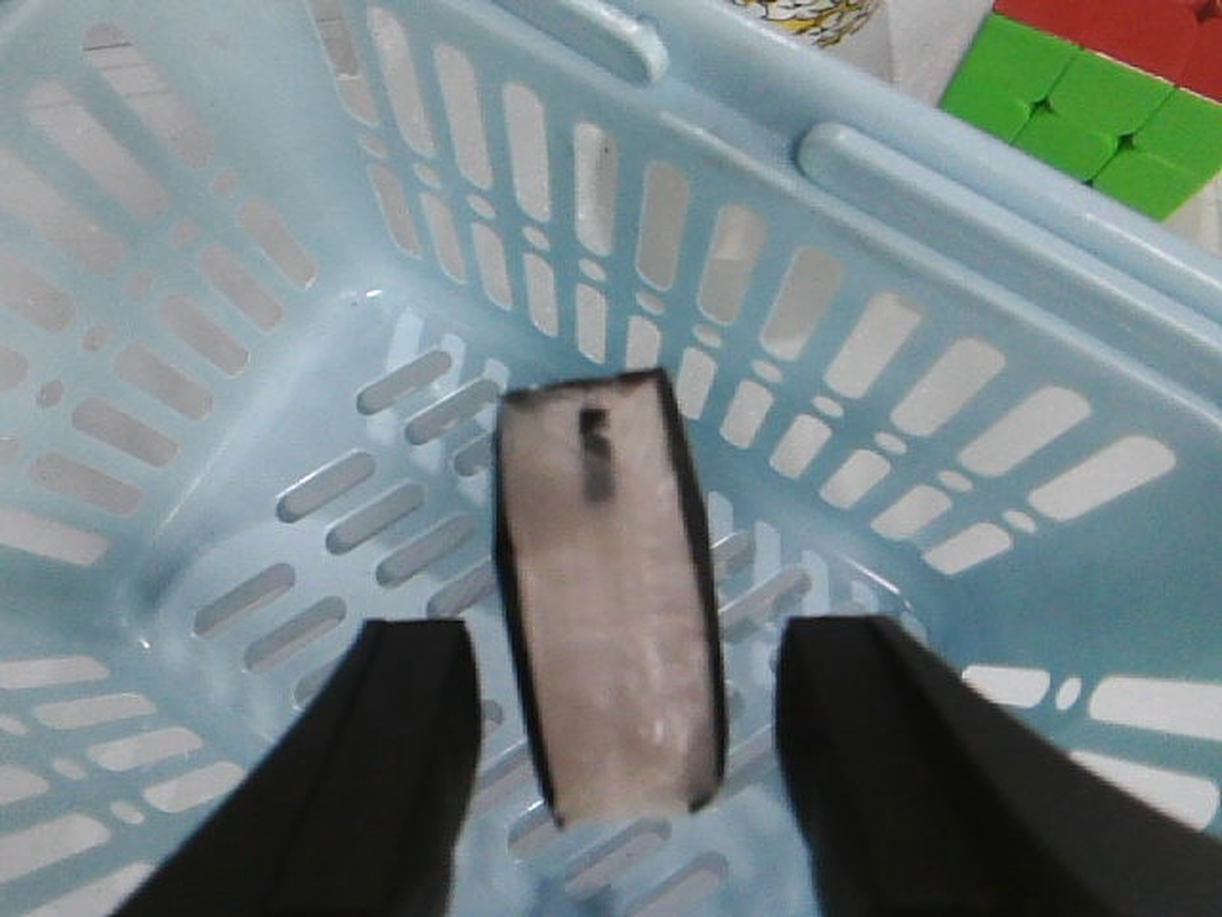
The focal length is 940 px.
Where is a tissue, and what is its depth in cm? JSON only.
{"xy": [606, 612], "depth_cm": 12.1}
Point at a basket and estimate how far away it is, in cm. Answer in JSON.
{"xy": [251, 381], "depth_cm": 33.4}
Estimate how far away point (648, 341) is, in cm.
28.7
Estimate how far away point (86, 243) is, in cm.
24.3
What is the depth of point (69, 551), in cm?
29.3
